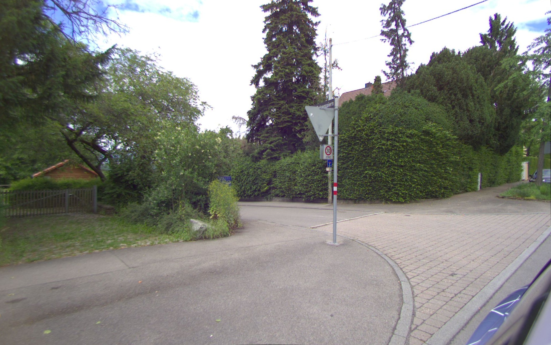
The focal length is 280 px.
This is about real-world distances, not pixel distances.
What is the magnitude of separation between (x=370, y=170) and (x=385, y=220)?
560 cm

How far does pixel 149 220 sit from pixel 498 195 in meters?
16.7

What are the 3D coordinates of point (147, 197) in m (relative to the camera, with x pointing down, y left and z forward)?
(0.86, 3.93, 9.02)

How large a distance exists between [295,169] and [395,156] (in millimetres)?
6572

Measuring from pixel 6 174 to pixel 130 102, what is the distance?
60.7 m

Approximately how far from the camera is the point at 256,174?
22021 millimetres

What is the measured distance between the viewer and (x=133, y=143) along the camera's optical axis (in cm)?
1140

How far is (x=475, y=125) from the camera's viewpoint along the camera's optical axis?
15.7 meters

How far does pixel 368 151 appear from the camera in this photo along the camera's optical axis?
49.7 ft

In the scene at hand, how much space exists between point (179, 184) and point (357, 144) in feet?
35.5

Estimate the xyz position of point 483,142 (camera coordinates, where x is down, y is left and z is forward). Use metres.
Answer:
(-1.63, -13.35, 18.00)

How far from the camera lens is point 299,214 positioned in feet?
42.5

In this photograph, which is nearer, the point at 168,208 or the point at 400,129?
the point at 168,208

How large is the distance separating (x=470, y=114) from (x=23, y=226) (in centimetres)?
2073

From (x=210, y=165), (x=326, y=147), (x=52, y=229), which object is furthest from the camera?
(x=326, y=147)

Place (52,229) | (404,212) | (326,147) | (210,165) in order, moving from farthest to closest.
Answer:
(326,147) > (404,212) > (52,229) > (210,165)

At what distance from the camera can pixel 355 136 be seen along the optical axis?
1554 centimetres

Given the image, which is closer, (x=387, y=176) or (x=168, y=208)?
(x=168, y=208)

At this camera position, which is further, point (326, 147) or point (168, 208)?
point (326, 147)

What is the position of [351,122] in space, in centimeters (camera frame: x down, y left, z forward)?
(-247, -442, 1570)

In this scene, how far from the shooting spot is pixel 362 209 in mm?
13551

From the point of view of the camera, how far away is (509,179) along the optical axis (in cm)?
2428

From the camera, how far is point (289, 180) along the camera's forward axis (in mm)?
19396
